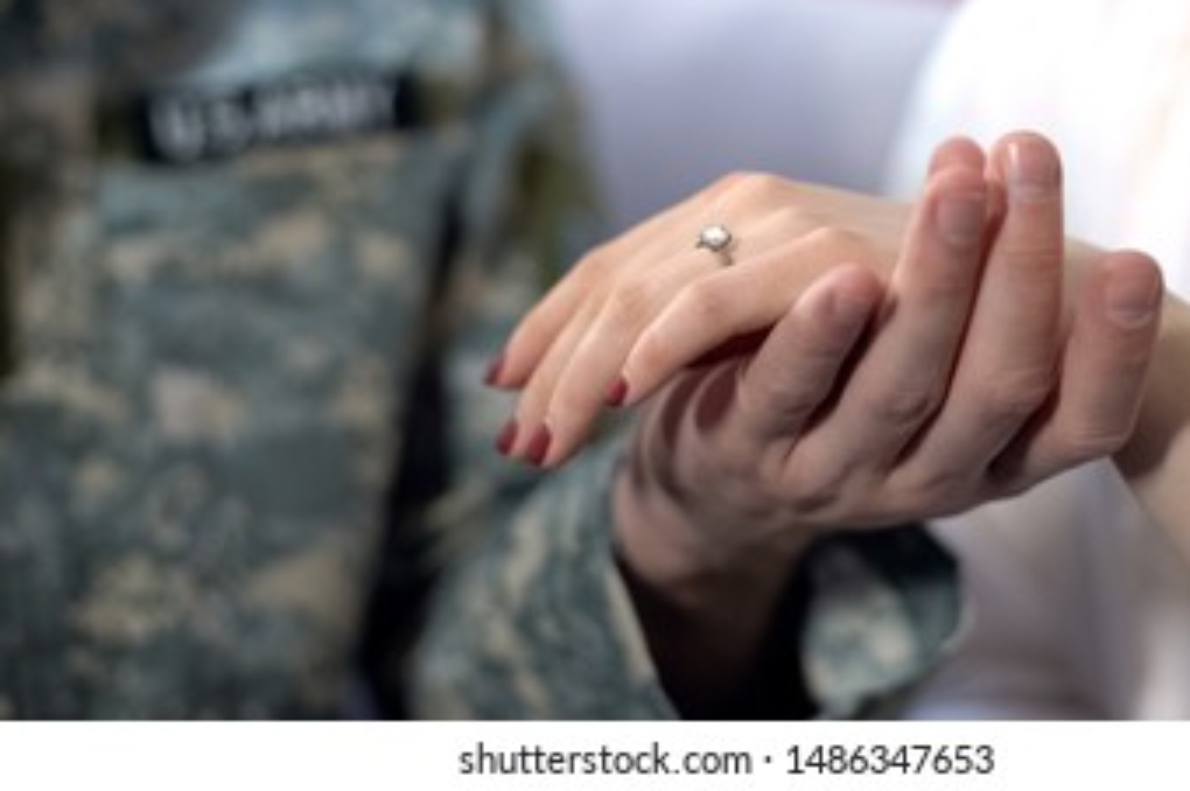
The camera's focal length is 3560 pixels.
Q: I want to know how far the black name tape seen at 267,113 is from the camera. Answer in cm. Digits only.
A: 143.6
